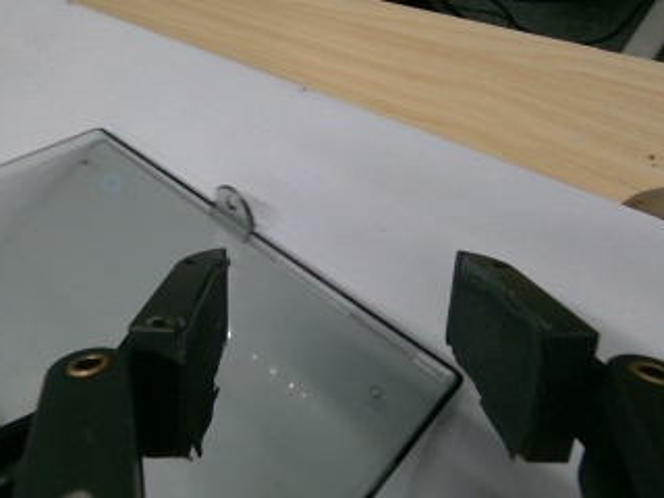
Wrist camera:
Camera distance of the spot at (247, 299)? 14.2 centimeters.
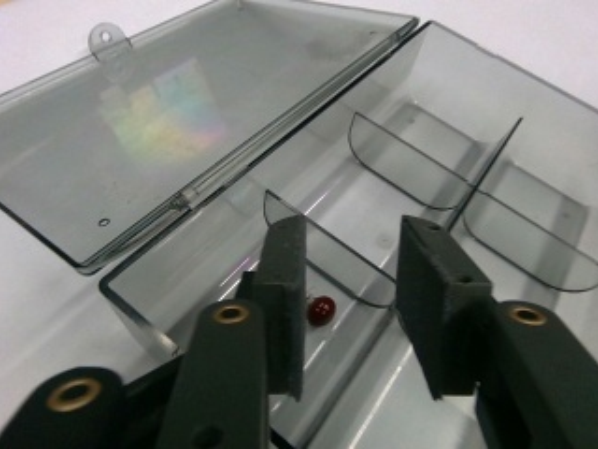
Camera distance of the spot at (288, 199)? 17.5 centimeters.
